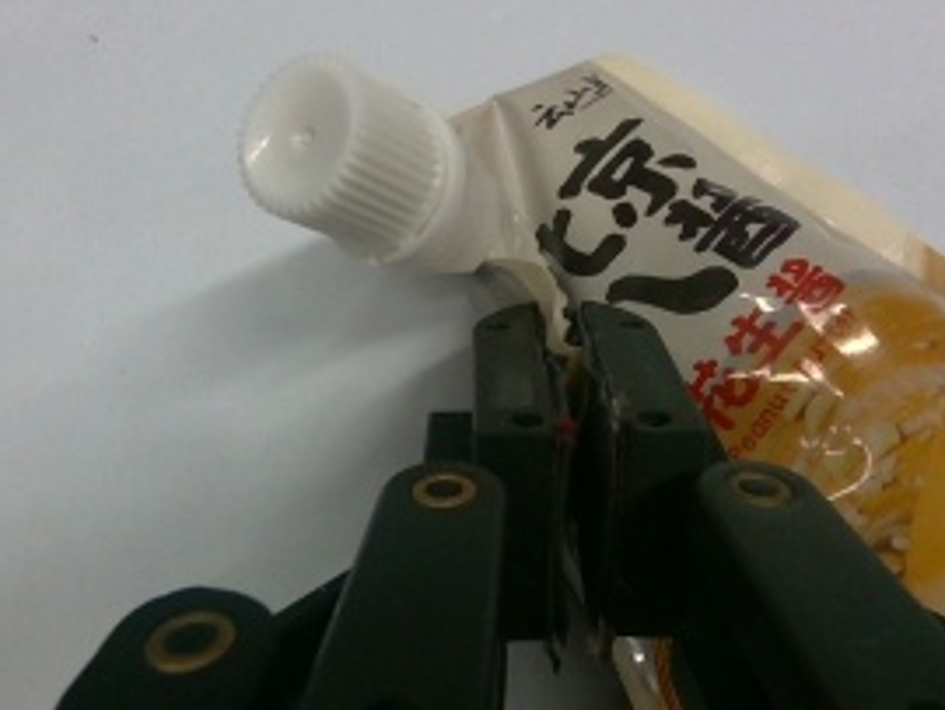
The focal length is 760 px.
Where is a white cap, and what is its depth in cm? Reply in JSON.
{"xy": [348, 152], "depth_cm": 7.7}
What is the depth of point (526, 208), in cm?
11.1
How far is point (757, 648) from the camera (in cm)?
5.7
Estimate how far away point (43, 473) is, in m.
0.114
